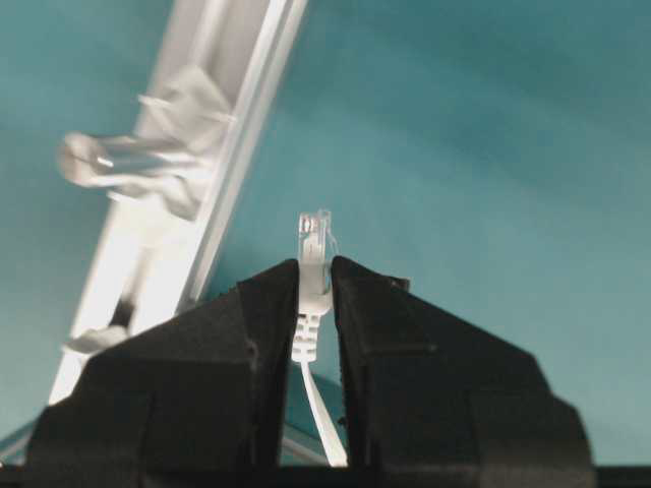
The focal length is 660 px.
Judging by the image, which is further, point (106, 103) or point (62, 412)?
point (106, 103)

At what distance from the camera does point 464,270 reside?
218 mm

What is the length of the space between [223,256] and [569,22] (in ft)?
0.448

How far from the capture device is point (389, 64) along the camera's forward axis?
0.215 meters

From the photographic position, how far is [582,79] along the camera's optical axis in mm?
203

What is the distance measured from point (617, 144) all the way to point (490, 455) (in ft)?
0.534

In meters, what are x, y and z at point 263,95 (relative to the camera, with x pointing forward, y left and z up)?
(0.209, 0.018, 0.050)

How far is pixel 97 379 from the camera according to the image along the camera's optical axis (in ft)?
0.260

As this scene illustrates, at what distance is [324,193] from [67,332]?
11.7cm

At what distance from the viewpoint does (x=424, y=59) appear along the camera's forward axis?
0.698 feet

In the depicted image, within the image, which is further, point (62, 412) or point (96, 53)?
point (96, 53)

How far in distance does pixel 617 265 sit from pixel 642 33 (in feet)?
0.233

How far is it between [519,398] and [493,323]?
5.75 inches

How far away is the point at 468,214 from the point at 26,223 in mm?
166

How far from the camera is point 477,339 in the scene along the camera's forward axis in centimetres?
9.4

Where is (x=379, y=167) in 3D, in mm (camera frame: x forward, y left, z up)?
(220, -19, 29)

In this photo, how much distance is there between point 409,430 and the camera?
0.239ft

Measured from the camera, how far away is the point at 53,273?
255 millimetres

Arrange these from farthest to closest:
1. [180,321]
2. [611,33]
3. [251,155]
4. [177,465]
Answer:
[251,155], [611,33], [180,321], [177,465]

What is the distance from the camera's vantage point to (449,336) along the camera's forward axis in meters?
0.095

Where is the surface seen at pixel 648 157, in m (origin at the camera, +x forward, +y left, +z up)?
(0.202, -0.100, 0.029)

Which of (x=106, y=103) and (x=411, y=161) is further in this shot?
(x=106, y=103)

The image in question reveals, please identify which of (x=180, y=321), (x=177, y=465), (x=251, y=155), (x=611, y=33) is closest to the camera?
(x=177, y=465)
